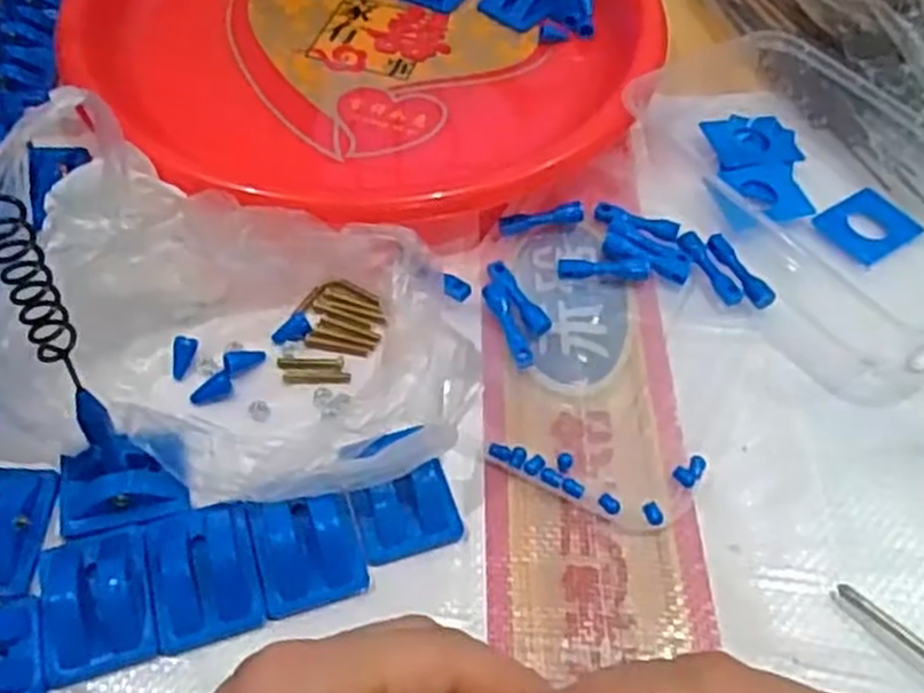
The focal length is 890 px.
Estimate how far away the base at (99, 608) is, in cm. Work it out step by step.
Edge pixels: (99, 535), (99, 676)
Physical span ≈ 4.5 cm
Apparent span = 676 - 535 = 141 px
Distance = focal length × physical span / apparent span = 890 × 4.5 / 141 = 28.4 cm
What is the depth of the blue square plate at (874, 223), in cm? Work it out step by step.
Edge pixels: (811, 220), (923, 229)
Physical span ≈ 5.0 cm
Apparent span = √((923 - 811)² + (229 - 220)²) = 112 px
Distance = focal length × physical span / apparent span = 890 × 5.0 / 112 = 39.7 cm
